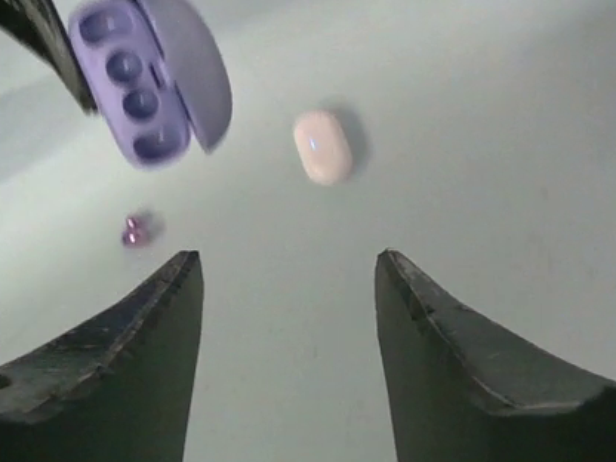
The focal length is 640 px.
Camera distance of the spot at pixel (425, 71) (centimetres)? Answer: Roughly 55.2 cm from the viewpoint.
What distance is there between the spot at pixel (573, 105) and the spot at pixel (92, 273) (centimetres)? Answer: They're about 42.0 cm apart.
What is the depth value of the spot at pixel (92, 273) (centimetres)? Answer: The spot at pixel (92, 273) sits about 52.9 cm away.
